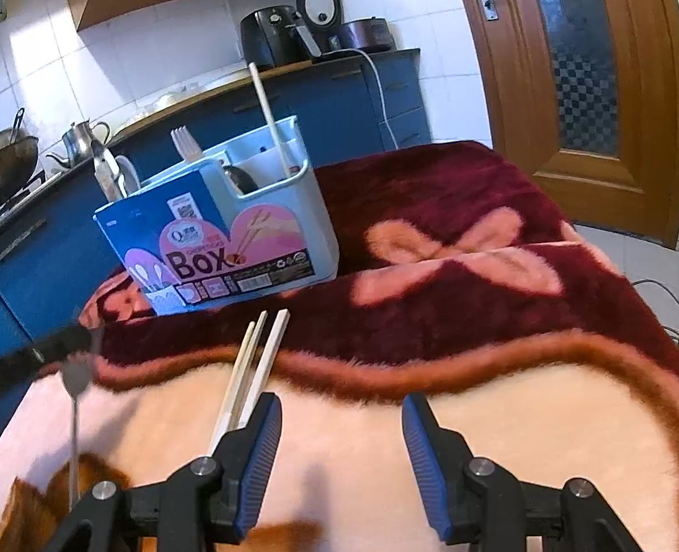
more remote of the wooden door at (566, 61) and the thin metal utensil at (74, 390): the wooden door
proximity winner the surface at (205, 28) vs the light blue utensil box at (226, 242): the light blue utensil box at (226, 242)
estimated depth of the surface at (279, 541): 4.3 inches
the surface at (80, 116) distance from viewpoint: 32.7 inches
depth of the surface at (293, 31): 39.3 inches
